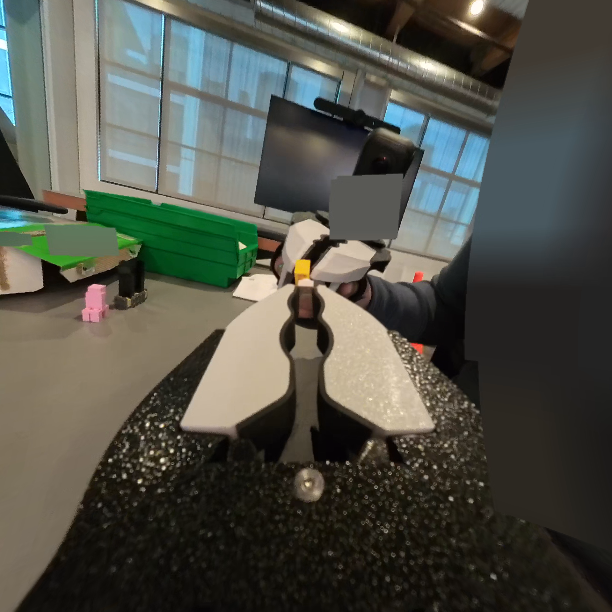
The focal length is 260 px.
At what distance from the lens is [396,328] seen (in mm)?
333

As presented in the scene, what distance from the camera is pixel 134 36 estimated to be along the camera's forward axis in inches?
122.78

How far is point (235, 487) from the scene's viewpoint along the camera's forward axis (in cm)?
4.9

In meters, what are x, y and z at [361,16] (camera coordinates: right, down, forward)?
(0.652, -3.417, 3.026)

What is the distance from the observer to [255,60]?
3.393m

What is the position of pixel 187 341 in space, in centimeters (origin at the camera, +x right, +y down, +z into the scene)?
(-14.0, 4.2, 30.4)

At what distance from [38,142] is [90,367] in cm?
445.6

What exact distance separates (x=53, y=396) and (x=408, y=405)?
0.249 m

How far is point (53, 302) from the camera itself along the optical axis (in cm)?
31.7

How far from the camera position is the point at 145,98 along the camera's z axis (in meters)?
3.333

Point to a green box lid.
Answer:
(83, 251)

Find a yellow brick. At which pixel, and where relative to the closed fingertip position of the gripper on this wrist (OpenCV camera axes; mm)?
(302, 267), offset (-2, -12, -2)

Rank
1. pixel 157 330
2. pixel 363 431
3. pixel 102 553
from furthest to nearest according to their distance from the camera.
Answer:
pixel 157 330 → pixel 363 431 → pixel 102 553

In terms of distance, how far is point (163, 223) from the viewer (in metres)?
0.478

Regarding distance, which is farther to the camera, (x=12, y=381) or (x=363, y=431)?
(x=12, y=381)

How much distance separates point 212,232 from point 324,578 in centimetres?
51.2

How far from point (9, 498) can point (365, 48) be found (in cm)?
410.6

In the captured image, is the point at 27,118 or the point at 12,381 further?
the point at 27,118

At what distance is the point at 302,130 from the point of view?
2495 millimetres
